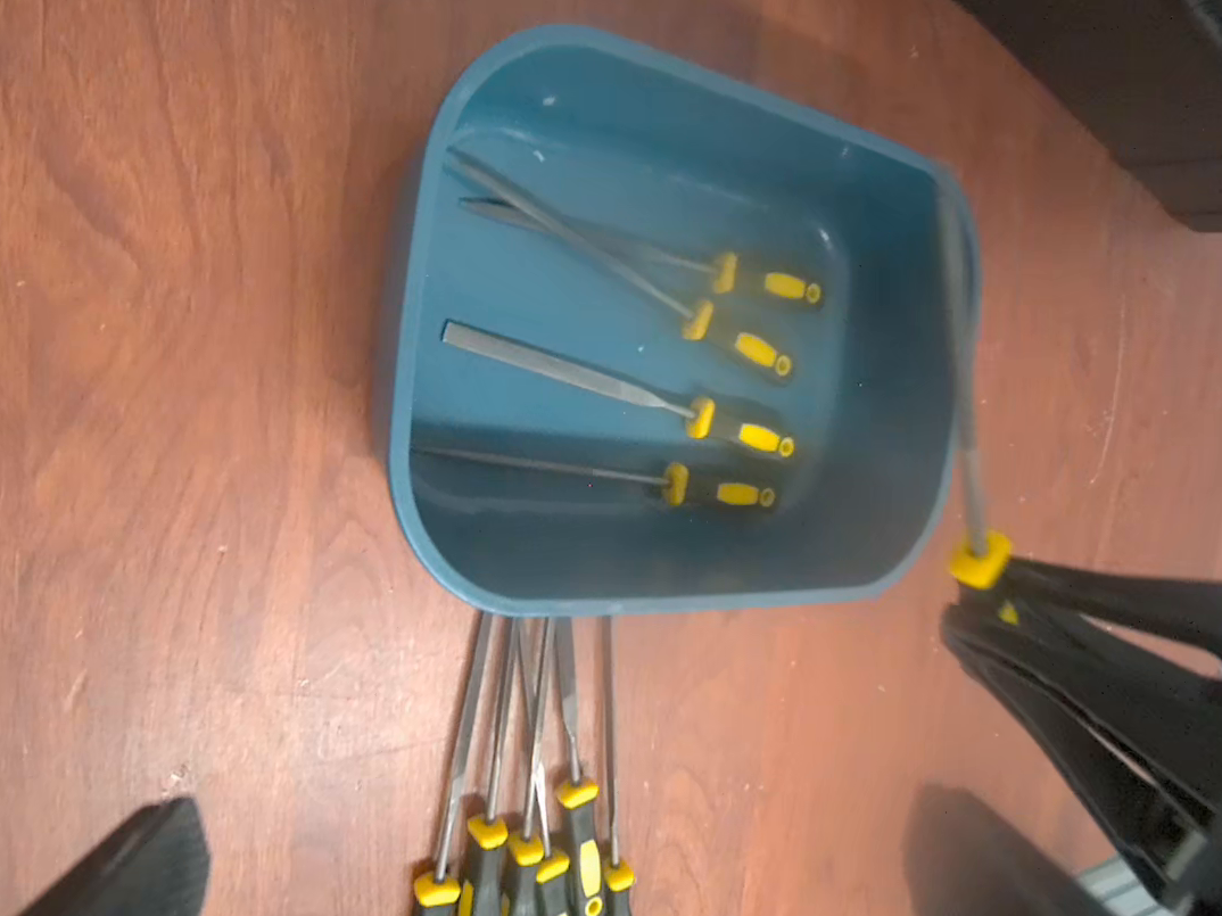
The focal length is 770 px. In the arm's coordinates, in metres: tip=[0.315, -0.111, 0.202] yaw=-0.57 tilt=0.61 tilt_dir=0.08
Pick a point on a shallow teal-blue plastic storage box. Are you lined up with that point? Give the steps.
Shallow teal-blue plastic storage box: pixel (643, 143)
Spot straight below the gripper: (292, 477)
Gap right in the image ≈ 0.134 m
Gap up in the image ≈ 0.113 m
Image right, in the arm's axes = (cos(yaw), sin(yaw)) = (cos(-0.57), sin(-0.57)) = (0.842, -0.540)
Image up, in the arm's axes = (-sin(yaw), cos(yaw)) = (0.540, 0.842)
Move = gap right × image right + gap up × image up = 0.134 × (0.842, -0.540) + 0.113 × (0.540, 0.842) = (0.174, 0.023) m
Target = tip + move = (0.315, -0.111) + (0.174, 0.023) = (0.489, -0.088) m
Length of the move = √(0.174² + 0.023²) = 0.176 m
Lined up (within 0.02 m)? 0.176 ≥ 0.02, so no
